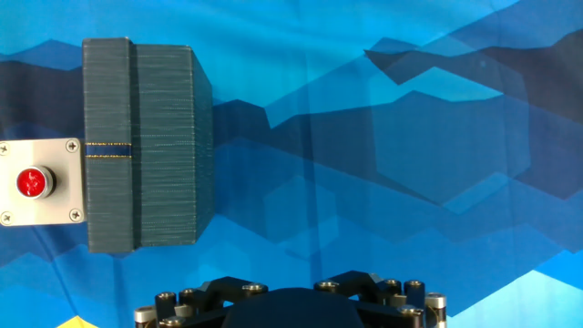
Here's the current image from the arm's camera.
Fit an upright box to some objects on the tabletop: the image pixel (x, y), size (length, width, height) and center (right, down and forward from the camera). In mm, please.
dark gray box: [158, 97], [144, 74, 149], [-105, -14, 361] mm

